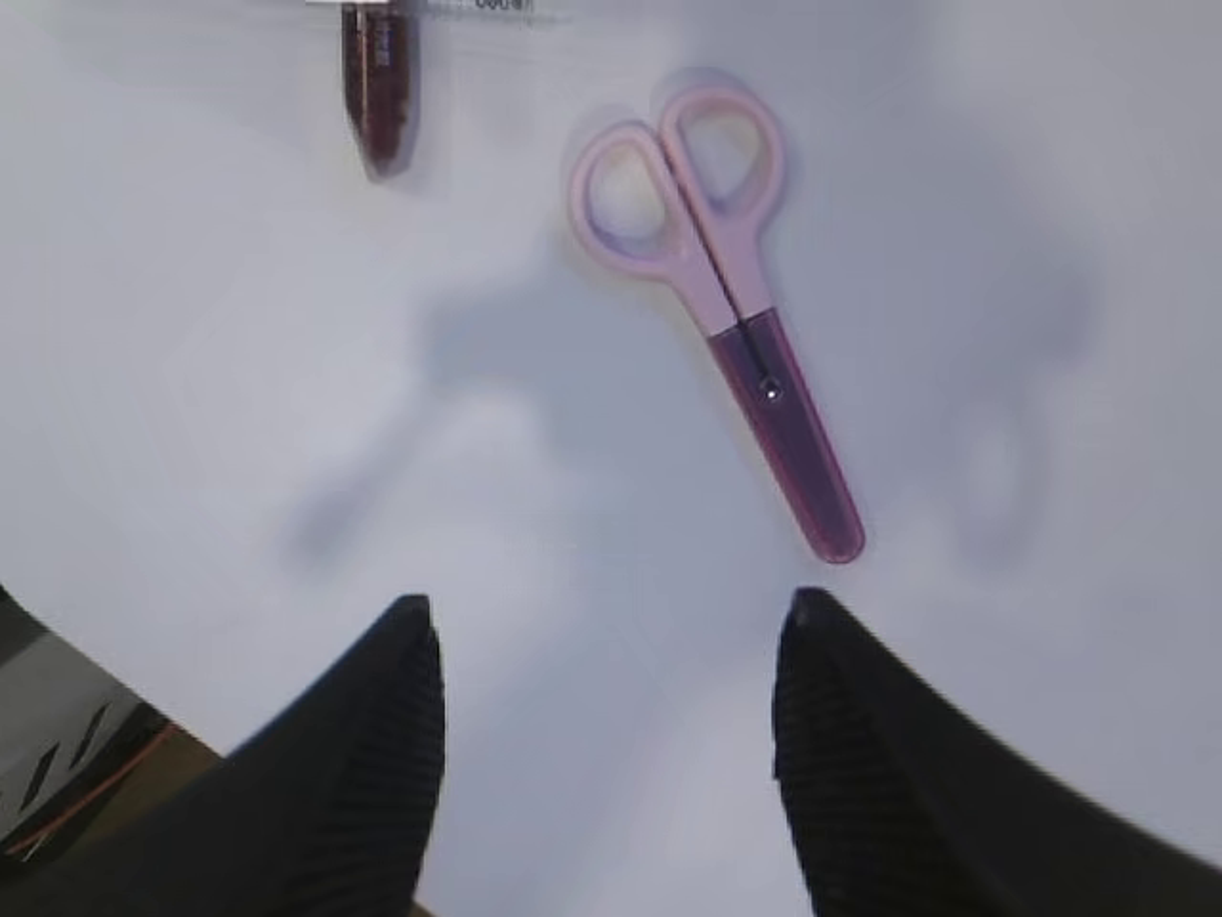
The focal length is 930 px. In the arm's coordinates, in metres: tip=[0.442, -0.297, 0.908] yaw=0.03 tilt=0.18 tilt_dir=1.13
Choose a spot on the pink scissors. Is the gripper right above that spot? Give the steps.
Pink scissors: pixel (701, 253)
Where the gripper would land: (558, 404)
Gap right in the picture ~ 0.035 m
Gap up in the picture ~ 0.037 m
Picture right, in the arm's axes = (cos(yaw), sin(yaw)) = (cos(0.03), sin(0.03)) = (1.000, 0.030)
Picture up, in the arm's axes = (-sin(yaw), cos(yaw)) = (-0.030, 1.000)
Move = gap right * picture right + gap up * picture up = 0.035 * (1.000, 0.030) + 0.037 * (-0.030, 1.000) = (0.034, 0.038) m
Goal = tip + move = (0.442, -0.297) + (0.034, 0.038) = (0.476, -0.259) m
Distance to move = sqrt(0.034**2 + 0.038**2) = 0.051 m
Lined up (within 0.02 m)? 0.051 >= 0.02, so no
